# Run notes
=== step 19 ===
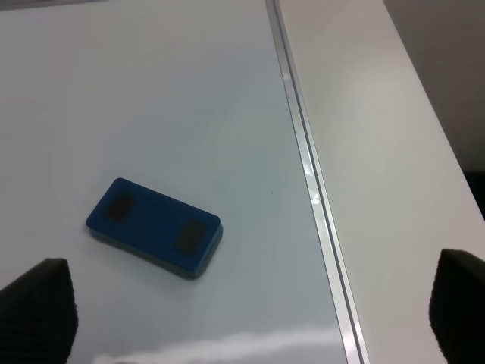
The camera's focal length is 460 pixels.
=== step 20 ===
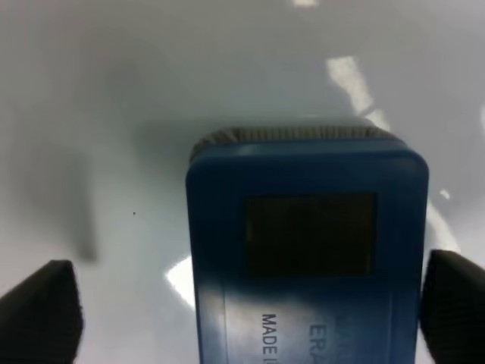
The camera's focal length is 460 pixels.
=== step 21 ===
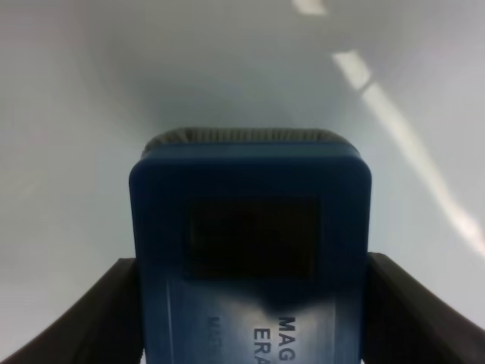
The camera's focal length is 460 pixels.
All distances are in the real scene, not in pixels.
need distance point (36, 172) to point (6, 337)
Best guess: 7.3cm.
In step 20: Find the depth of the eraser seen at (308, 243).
Depth: 10.7cm.
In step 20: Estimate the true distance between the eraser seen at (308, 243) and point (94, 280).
Roughly 6.8cm.
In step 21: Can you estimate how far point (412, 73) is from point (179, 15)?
The distance is about 8.3cm.
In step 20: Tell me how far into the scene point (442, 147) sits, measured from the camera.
Estimated at 13.0cm.
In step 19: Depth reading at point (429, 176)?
Somewhere near 47.6cm.
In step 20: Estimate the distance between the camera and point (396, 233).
10.7cm, roughly.
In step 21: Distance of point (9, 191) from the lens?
Somewhere near 17.7cm.
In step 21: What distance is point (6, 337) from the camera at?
Around 19.2cm.
